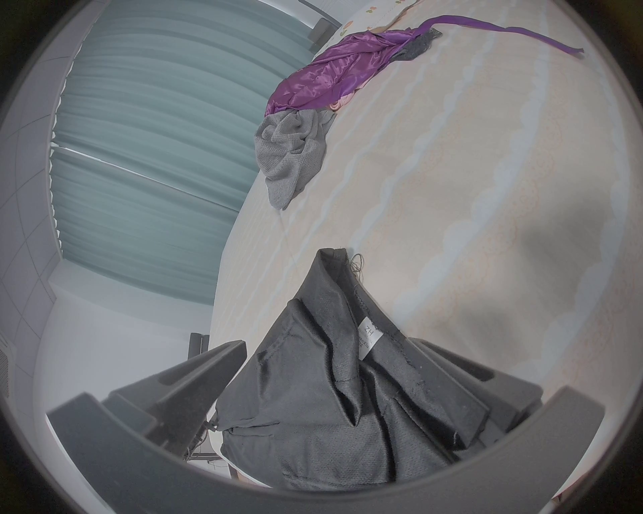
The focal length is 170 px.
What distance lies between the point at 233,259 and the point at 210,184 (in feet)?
3.348

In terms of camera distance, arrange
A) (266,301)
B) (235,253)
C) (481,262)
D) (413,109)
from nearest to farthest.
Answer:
(481,262) < (413,109) < (266,301) < (235,253)

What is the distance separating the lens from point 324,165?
263mm

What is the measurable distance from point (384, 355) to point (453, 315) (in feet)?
0.172

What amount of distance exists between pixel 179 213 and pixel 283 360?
1842 millimetres

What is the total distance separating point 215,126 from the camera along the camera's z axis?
101.9 centimetres

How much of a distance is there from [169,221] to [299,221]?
184.5cm

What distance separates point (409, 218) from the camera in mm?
121

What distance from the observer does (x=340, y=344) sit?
0.125m

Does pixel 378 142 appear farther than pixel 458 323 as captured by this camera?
Yes

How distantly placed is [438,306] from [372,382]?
0.064 m

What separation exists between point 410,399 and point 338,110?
1.508 ft

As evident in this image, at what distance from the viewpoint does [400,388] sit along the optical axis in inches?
3.37

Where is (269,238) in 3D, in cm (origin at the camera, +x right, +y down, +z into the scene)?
(-11.6, -4.2, 37.7)

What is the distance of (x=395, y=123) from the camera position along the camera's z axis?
15.7cm

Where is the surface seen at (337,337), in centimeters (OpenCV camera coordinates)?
(1.3, 6.4, 13.1)

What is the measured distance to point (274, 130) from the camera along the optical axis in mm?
272

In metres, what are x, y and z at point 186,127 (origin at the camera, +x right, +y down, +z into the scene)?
(-1.045, -1.009, 0.931)

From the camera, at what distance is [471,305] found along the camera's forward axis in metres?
0.074

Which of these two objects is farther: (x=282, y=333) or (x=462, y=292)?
(x=282, y=333)

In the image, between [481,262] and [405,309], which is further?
[405,309]

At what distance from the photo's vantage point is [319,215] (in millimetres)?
227

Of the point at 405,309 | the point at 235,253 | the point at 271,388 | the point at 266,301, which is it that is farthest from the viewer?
the point at 235,253
